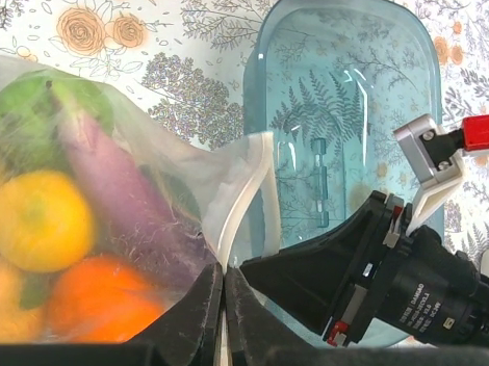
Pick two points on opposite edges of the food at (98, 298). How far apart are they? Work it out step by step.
Real span: about 6.9 cm
Edge pixels: (49, 298), (159, 298)
Span in pixels = 159 - 49 = 110 px
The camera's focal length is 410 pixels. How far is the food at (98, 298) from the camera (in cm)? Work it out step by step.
Distance = focal length * real span / span in pixels = 410 * 6.9 / 110 = 25.7 cm
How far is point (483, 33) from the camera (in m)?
0.628
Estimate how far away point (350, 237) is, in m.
0.264
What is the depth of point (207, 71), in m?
0.405
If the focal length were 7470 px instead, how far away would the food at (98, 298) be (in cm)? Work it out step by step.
Distance = focal length * real span / span in pixels = 7470 * 6.9 / 110 = 468.6 cm
